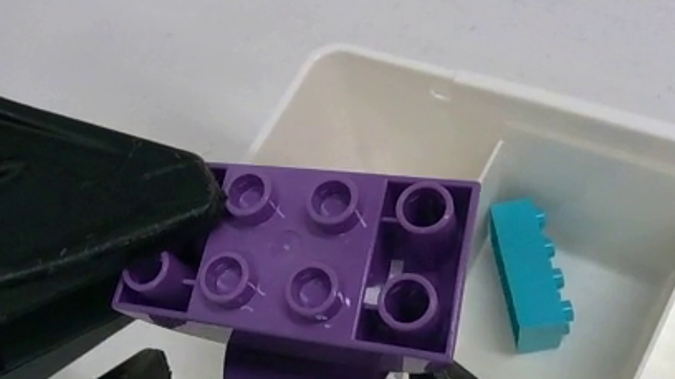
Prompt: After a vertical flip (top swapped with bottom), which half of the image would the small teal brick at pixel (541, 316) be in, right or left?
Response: Right.

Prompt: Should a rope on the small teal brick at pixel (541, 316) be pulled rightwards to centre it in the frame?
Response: No.

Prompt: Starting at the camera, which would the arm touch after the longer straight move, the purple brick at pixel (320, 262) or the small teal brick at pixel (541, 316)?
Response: The small teal brick.

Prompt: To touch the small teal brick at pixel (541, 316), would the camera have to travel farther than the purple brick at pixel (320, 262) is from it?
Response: Yes.

